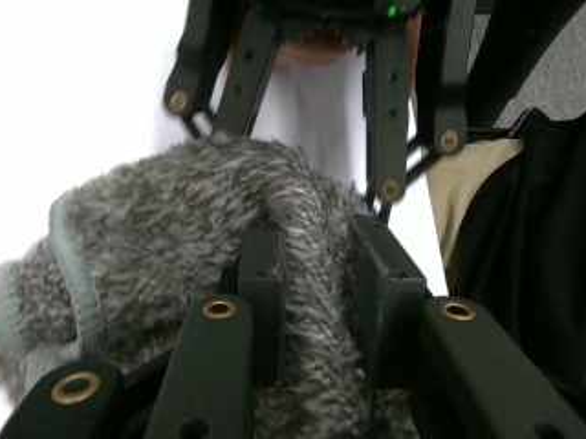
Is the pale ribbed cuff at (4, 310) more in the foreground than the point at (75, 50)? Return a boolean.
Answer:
true
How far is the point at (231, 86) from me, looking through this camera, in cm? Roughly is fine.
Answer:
12 cm
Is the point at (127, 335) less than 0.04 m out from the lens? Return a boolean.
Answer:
false
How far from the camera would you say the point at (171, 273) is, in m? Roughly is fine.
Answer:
0.09 m
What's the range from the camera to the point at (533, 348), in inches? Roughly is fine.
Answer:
9 in
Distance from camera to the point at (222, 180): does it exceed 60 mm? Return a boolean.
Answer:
true
